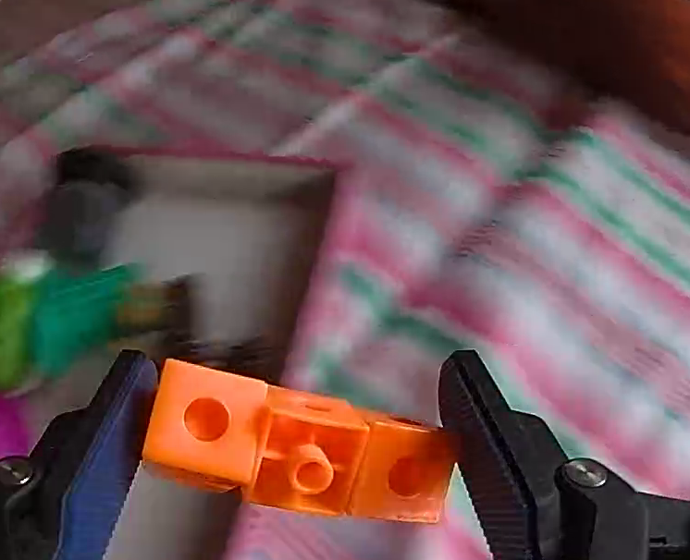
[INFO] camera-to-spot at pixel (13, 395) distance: 25.3 centimeters
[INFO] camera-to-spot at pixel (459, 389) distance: 10.6 centimeters
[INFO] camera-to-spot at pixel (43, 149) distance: 39.9 centimeters
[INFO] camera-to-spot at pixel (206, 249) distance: 31.9 centimeters
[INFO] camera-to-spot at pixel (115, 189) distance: 30.8 centimeters
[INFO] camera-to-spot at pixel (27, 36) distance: 55.3 centimeters
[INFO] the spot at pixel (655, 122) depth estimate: 35.8 centimeters
